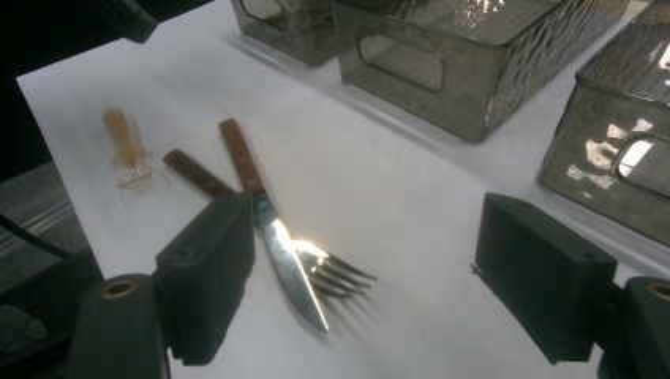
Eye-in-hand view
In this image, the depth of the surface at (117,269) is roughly 0.220 metres.
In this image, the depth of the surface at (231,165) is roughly 0.272 metres.
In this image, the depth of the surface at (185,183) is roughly 0.264 metres.
